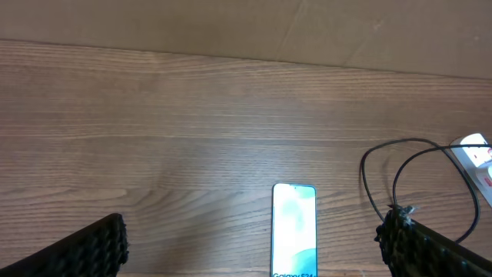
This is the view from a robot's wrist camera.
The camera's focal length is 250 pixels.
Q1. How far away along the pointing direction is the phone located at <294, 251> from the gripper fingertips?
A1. 8.3 inches.

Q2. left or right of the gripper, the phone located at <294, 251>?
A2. Right.

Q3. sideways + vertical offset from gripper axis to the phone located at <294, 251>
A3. 3.1 inches to the right, then 10.6 inches down.

